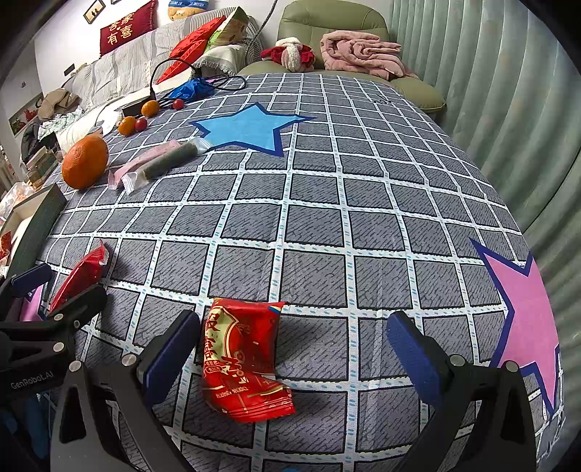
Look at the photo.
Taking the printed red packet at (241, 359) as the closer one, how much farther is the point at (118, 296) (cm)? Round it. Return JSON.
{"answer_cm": 3}
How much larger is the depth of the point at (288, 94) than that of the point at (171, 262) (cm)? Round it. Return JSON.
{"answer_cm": 18}
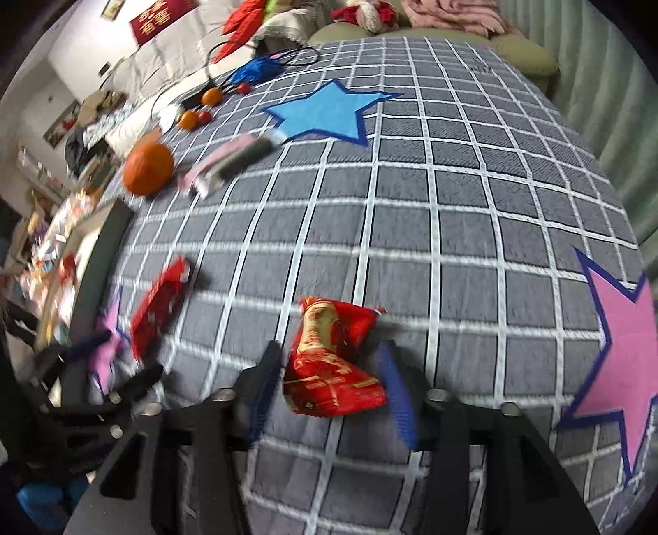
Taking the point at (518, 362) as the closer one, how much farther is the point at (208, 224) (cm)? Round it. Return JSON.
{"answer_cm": 9}
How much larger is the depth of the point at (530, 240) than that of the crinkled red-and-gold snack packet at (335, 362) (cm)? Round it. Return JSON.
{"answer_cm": 2}
